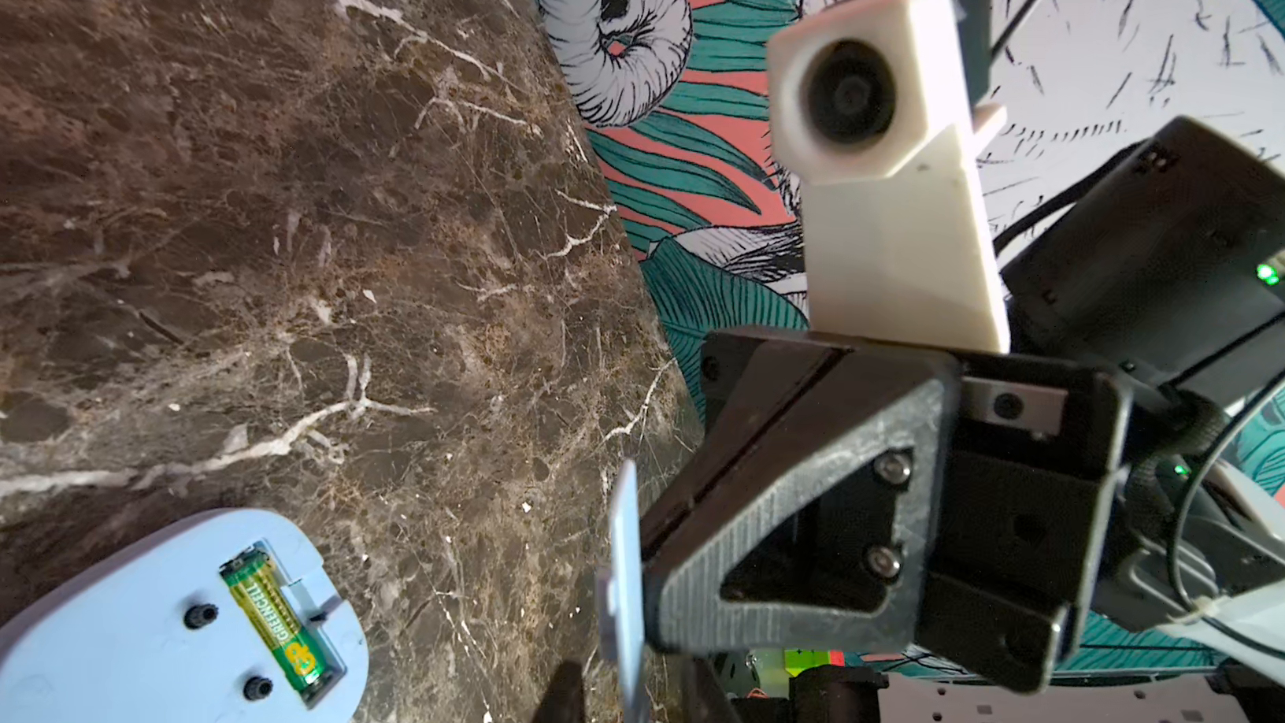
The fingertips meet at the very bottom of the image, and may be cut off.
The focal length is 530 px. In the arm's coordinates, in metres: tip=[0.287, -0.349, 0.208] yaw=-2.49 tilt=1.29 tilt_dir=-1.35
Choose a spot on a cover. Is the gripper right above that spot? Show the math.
Cover: at (628, 581)
Spot straight below the gripper: (230, 721)
Offset right in the image: about -0.018 m (as if seen from straight overhead; perspective puts the point's pixel right of the landing spot)
Offset up in the image: about 0.011 m
Image right, in the arm's axes = (cos(yaw), sin(yaw)) = (cos(-2.49), sin(-2.49)) = (-0.795, -0.606)
Image up, in the arm's axes = (-sin(yaw), cos(yaw)) = (0.606, -0.795)
Move = offset right * image right + offset up * image up = -0.018 * (-0.795, -0.606) + 0.011 * (0.606, -0.795) = (0.021, 0.002) m
New position = tip + move = (0.287, -0.349) + (0.021, 0.002) = (0.308, -0.347) m
Length of the move = sqrt(0.021^2 + 0.002^2) = 0.021 m
Lined up (within 0.02 m)? 0.021 >= 0.02, so no
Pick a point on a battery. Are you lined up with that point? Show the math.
Battery: at (279, 622)
Spot straight below the gripper: (230, 721)
Offset right in the image: about 0.005 m
Offset up in the image: about 0.029 m
Image right, in the arm's axes = (cos(yaw), sin(yaw)) = (cos(-2.49), sin(-2.49)) = (-0.795, -0.606)
Image up, in the arm's axes = (-sin(yaw), cos(yaw)) = (0.606, -0.795)
Move = offset right * image right + offset up * image up = 0.005 * (-0.795, -0.606) + 0.029 * (0.606, -0.795) = (0.014, -0.026) m
New position = tip + move = (0.287, -0.349) + (0.014, -0.026) = (0.301, -0.375) m
Length of the move = sqrt(0.014^2 + (-0.026)^2) = 0.030 m
Lined up (within 0.02 m)? 0.030 >= 0.02, so no
